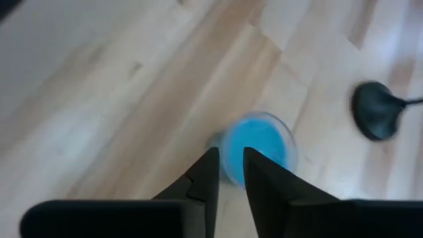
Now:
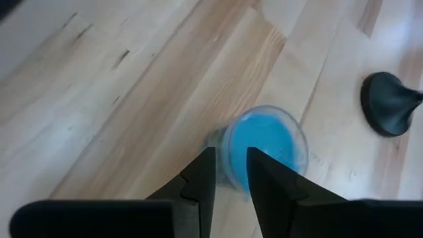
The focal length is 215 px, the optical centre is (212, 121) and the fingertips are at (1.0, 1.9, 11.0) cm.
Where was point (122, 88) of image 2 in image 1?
[135, 96]
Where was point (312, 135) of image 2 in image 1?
[304, 140]
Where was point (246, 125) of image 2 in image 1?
[244, 128]
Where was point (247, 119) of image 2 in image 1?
[244, 123]
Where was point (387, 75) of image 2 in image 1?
[376, 84]
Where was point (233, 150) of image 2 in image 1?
[232, 149]
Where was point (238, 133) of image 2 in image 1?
[237, 135]
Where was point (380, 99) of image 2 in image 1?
[368, 106]
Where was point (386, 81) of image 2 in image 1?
[374, 90]
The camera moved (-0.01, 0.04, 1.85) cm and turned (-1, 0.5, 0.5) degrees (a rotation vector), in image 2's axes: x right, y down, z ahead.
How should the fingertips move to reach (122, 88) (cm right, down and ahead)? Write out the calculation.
In image 1: (135, 96)
Lens distortion: small, but the shift is too small to rely on once the turn is undone
Depth: about 13.3 cm
Right of the camera = (x - centre x) * depth / focal length = (122 - 212) * 13.3 / 215 = -5.6 cm
Down from the camera = (y - centre y) * depth / focal length = (88 - 121) * 13.3 / 215 = -2.0 cm
From the fingertips = (right, down, depth) - fingertips = (-5.6, -2.0, 13.3) - (1.0, 1.9, 11.0) = (-6.6, -3.9, 2.3) cm
Between the fingers? no
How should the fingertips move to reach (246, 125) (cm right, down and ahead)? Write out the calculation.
In image 1: (244, 128)
Lens distortion: small
Corrected for the turn = (244, 128) rotated by (1, -0.5, -0.5) degrees = (242, 124)
Parallax in x = 242 - 246 = -4 px, too small to triangulate
Depth: about 13.6 cm
Right of the camera = (x - centre x) * depth / focal length = (246 - 212) * 13.6 / 215 = 2.2 cm
Down from the camera = (y - centre y) * depth / focal length = (125 - 121) * 13.6 / 215 = 0.3 cm
From the fingertips = (right, down, depth) - fingertips = (2.2, 0.3, 13.6) - (1.0, 1.9, 11.0) = (1.2, -1.6, 2.6) cm
Between the fingers? no
